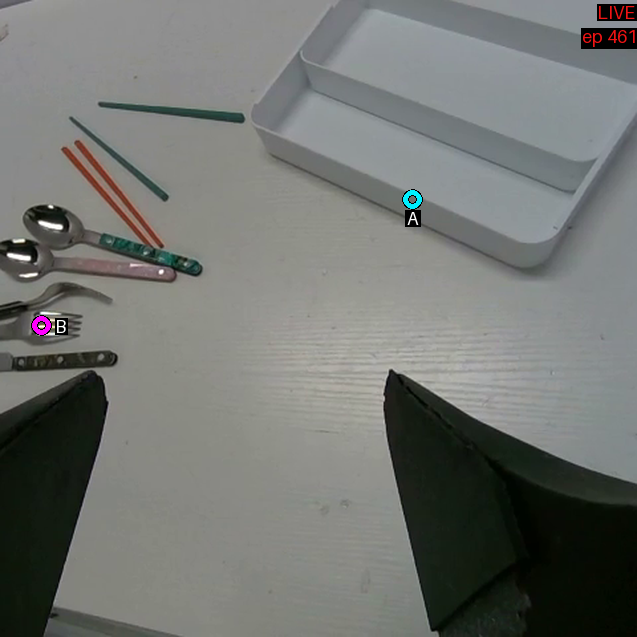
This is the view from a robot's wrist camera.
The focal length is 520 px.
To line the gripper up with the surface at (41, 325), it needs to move 21 cm left.
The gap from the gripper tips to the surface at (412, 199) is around 28 cm.
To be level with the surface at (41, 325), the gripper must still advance 24 cm.
